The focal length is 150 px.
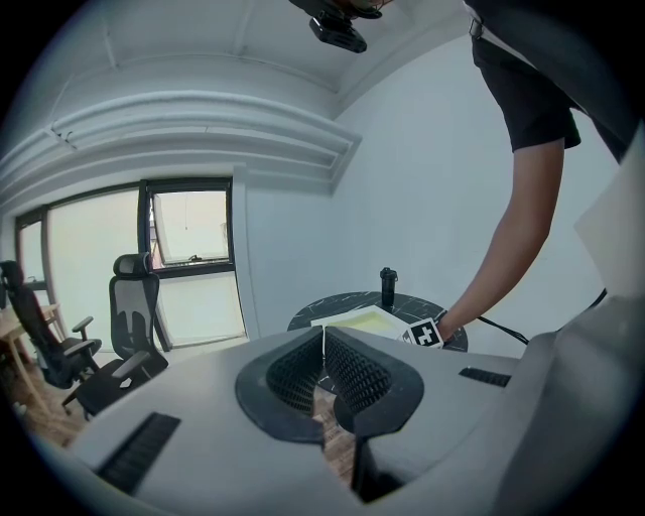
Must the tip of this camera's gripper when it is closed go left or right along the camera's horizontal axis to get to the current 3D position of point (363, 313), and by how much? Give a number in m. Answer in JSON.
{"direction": "right", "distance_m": 0.167}

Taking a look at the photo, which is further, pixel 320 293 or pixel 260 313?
pixel 320 293

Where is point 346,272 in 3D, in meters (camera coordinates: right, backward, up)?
(0.236, -1.571, -0.161)

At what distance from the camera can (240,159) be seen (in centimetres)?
110.4

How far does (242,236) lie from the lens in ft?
3.938

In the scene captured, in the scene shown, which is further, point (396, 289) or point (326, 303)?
point (396, 289)

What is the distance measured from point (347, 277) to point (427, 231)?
91.3 centimetres

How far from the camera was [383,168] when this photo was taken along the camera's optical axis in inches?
41.56

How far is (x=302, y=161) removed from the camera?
4.667 ft

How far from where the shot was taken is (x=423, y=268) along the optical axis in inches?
35.48

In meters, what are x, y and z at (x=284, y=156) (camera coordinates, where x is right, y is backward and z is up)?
(-0.383, -1.312, 0.991)

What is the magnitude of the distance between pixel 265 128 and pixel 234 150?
0.361 m

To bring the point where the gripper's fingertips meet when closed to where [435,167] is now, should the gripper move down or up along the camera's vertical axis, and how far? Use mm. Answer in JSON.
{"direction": "up", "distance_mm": 608}

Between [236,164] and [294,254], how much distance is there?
0.988 meters

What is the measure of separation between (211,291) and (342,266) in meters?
1.414

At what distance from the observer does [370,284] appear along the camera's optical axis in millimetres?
1313

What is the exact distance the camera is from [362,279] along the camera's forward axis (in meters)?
1.387

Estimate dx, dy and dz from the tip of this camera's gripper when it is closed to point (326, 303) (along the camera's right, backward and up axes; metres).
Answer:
(0.007, -0.804, -0.235)

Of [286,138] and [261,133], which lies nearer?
[261,133]

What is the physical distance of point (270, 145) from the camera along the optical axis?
3.884ft

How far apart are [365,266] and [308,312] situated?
739 millimetres

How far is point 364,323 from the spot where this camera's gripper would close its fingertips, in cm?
60.4

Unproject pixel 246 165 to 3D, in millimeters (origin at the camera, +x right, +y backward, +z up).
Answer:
(-682, -1142, 811)

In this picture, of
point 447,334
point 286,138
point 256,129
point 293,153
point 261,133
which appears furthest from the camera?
point 293,153

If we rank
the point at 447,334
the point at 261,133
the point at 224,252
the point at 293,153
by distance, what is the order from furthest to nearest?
the point at 224,252 → the point at 293,153 → the point at 261,133 → the point at 447,334

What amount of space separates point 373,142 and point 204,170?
1.488 m

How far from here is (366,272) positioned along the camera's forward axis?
4.397ft
